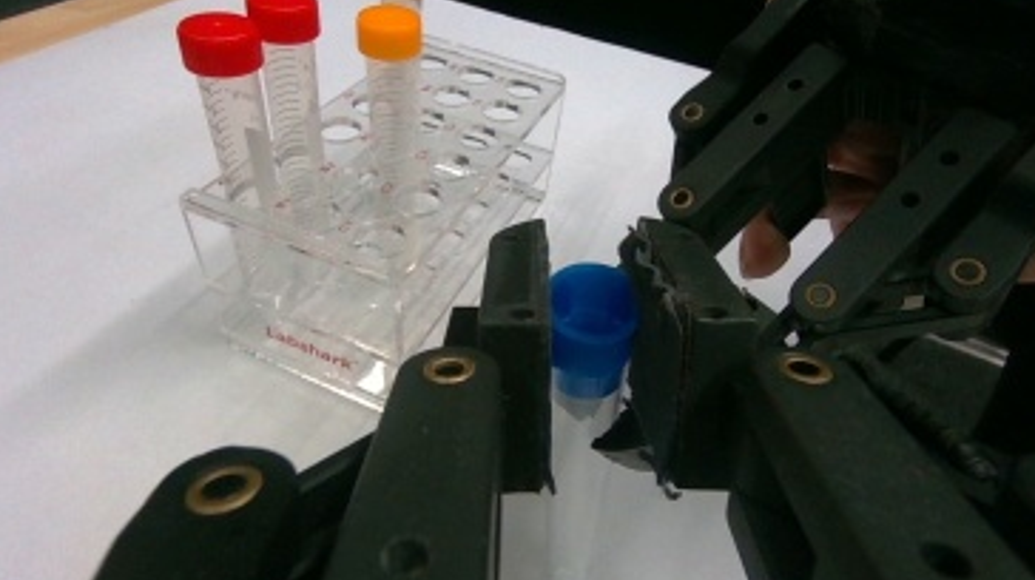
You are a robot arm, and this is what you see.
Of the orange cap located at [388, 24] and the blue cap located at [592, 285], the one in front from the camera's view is the blue cap.
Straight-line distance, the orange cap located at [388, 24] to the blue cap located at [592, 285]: 5 inches.
